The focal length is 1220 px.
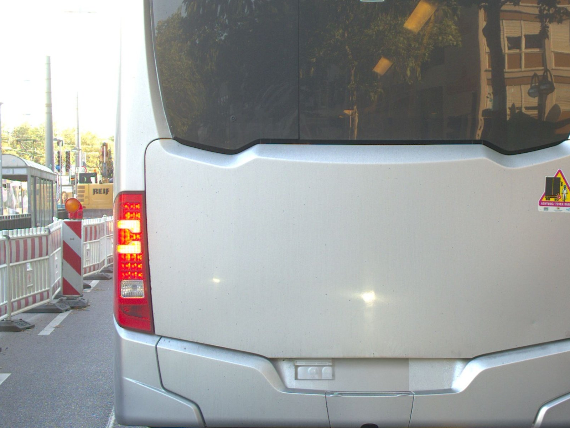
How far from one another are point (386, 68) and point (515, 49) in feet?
2.04

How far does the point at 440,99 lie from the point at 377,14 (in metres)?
0.50

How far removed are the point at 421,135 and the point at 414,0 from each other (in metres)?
0.63

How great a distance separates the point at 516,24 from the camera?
5.76 metres

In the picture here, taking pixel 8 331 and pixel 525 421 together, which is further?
pixel 8 331

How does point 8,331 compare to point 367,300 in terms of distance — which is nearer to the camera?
point 367,300

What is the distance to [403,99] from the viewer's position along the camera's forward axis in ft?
18.8

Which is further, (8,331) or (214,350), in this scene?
(8,331)

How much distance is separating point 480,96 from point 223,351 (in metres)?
1.71

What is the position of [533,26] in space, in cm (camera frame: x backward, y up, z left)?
(-577, 88, -118)

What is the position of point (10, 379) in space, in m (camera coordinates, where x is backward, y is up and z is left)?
(-10.08, -1.35, 2.26)

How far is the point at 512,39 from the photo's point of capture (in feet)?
18.7

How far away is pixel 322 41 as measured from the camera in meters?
5.77

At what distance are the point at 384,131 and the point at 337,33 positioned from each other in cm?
51

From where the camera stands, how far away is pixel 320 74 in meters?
5.76

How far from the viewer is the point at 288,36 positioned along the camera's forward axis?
575 cm

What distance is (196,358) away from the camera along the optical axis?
19.1 ft

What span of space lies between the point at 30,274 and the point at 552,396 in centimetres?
963

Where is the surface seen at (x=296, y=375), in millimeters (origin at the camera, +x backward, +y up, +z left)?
(-5829, -762, -55)

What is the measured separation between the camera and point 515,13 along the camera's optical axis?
5789mm

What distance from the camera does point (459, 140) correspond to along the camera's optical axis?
18.8 ft
